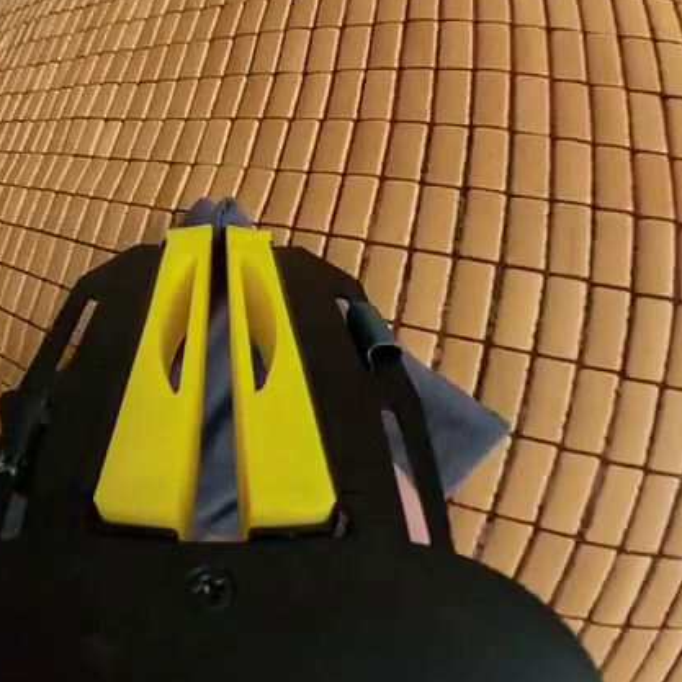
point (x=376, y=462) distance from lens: 7.4 cm
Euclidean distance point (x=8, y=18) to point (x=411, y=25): 56.0 cm
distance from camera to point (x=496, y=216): 22.6 cm
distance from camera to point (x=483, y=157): 23.0 cm
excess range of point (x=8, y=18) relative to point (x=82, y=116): 6.9 cm
